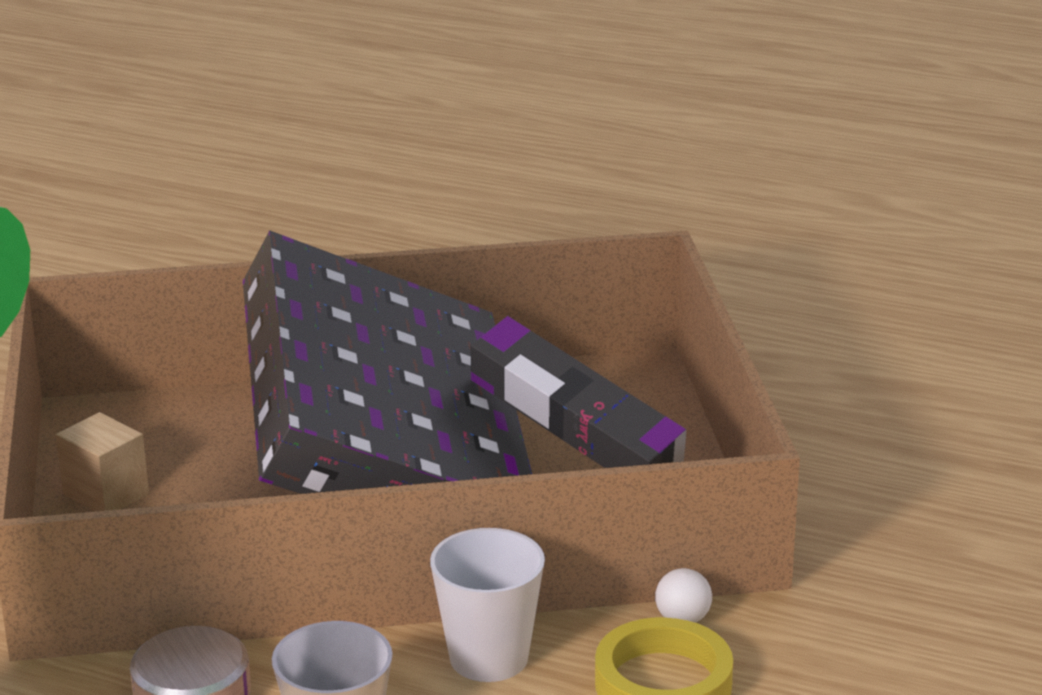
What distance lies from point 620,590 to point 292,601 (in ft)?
0.83

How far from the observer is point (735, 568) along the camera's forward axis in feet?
5.65

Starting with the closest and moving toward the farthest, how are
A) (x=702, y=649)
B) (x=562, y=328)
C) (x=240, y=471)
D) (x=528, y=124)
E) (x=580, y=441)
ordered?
(x=702, y=649)
(x=580, y=441)
(x=240, y=471)
(x=562, y=328)
(x=528, y=124)

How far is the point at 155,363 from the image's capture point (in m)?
2.00

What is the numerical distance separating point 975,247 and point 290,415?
0.90 meters

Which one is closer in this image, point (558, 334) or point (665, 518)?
point (665, 518)

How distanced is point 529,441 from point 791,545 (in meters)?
0.30

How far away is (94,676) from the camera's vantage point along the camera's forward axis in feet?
5.41

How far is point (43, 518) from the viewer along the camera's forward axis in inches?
63.64

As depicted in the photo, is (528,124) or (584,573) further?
(528,124)

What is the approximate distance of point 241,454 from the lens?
6.287 feet

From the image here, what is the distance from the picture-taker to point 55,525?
1615mm

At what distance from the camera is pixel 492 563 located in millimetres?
1665

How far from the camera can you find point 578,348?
206.2 centimetres

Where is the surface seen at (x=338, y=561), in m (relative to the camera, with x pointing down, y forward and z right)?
(0.160, 1.666, -0.137)

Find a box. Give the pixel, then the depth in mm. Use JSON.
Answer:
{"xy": [366, 378], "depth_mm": 1746}

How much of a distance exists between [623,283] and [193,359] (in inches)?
15.61

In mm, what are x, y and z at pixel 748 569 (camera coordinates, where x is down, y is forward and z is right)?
(172, 1725, 176)
